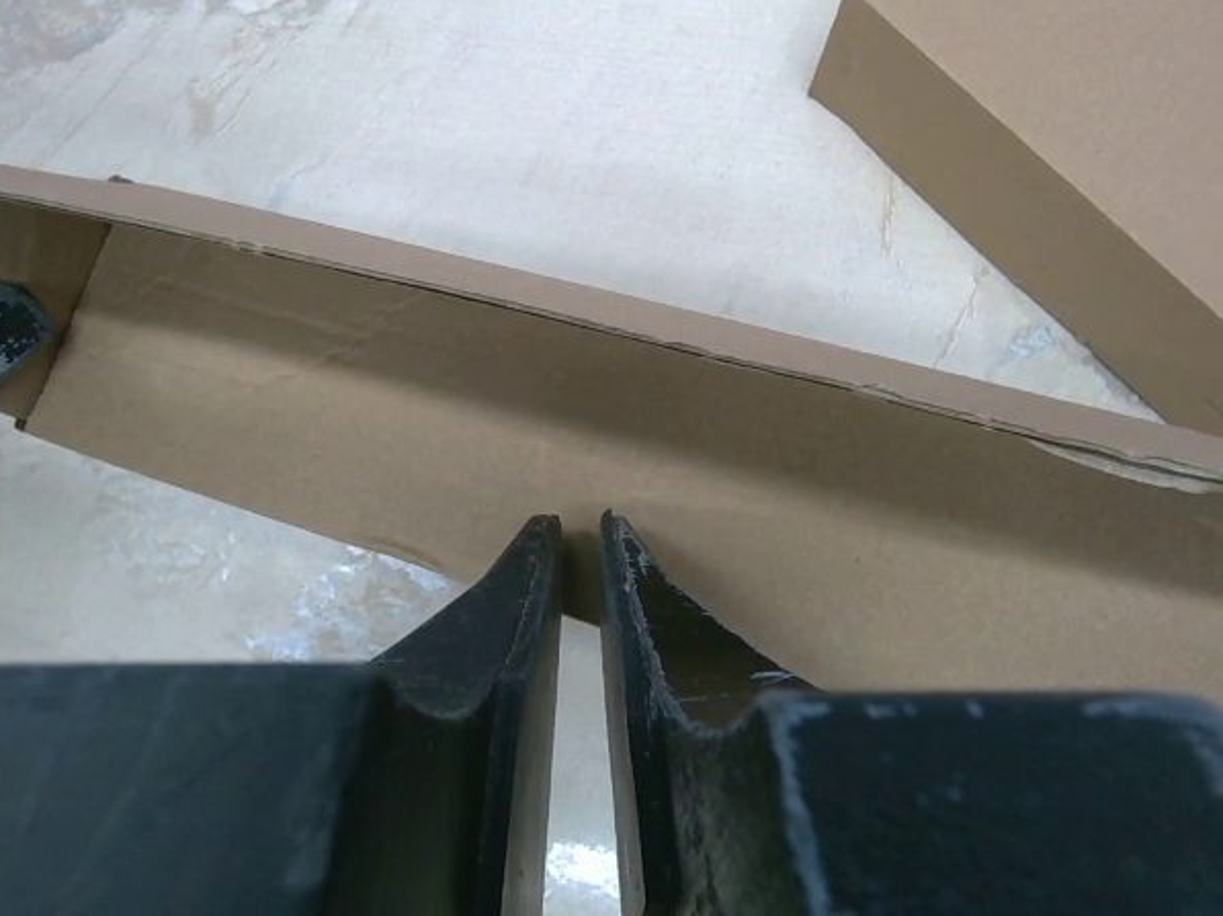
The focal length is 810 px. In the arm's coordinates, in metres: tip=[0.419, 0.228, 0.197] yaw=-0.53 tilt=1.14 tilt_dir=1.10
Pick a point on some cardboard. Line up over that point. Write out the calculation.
Cardboard: at (1033, 76)
Going straight down, the gripper lands at: (579, 536)
Offset right in the image ≈ 0.147 m
Offset up in the image ≈ 0.176 m
Image right, in the arm's axes = (cos(yaw), sin(yaw)) = (cos(-0.53), sin(-0.53)) = (0.863, -0.506)
Image up, in the arm's axes = (-sin(yaw), cos(yaw)) = (0.506, 0.863)
Move = offset right × image right + offset up × image up = 0.147 × (0.863, -0.506) + 0.176 × (0.506, 0.863) = (0.216, 0.078) m
Goal = tip + move = (0.419, 0.228) + (0.216, 0.078) = (0.635, 0.306) m
Distance to move = √(0.216² + 0.078²) = 0.230 m
Lined up before moving (within 0.02 m)? 0.230 ≥ 0.02, so no
